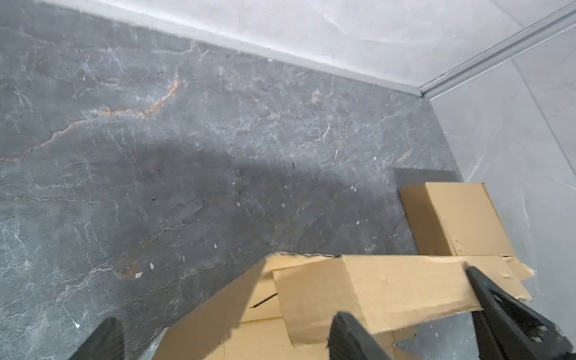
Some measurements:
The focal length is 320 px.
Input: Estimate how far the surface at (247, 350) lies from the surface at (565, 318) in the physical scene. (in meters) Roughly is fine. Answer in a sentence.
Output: From the surface at (565, 318) to the surface at (247, 350) it is 0.82m.
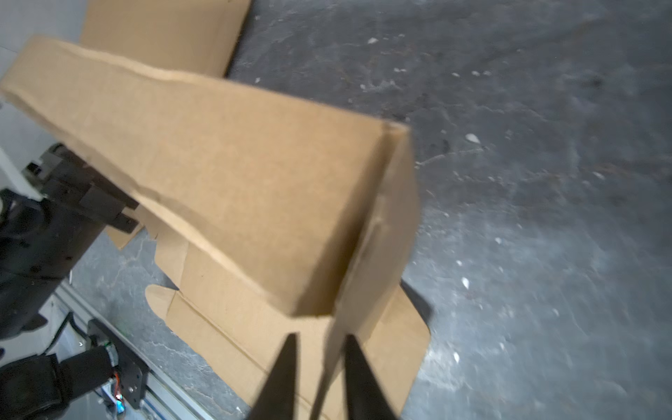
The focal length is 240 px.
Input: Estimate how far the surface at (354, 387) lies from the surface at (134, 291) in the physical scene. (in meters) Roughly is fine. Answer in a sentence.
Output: From the surface at (134, 291) to the surface at (354, 387) it is 0.48m.
